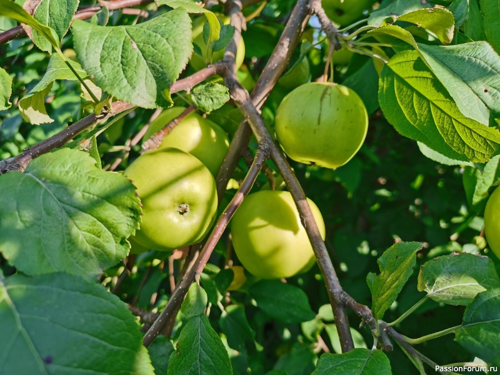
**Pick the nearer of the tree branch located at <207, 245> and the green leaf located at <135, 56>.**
green leaf

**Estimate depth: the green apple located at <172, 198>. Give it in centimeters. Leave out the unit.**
52.5

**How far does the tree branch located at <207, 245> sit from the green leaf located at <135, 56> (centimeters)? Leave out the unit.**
14.2

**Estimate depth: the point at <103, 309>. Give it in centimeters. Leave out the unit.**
38.5

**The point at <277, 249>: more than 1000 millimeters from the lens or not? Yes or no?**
No

